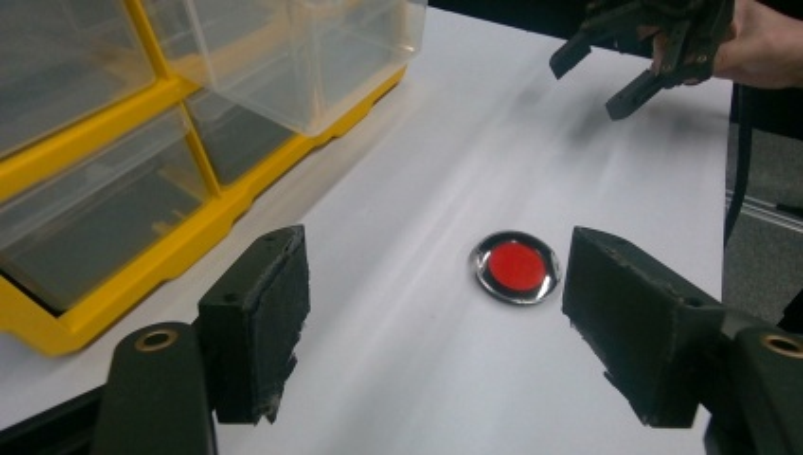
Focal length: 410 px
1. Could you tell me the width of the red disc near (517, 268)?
Measured across, the red disc near (517, 268) comes to 4.0 cm.
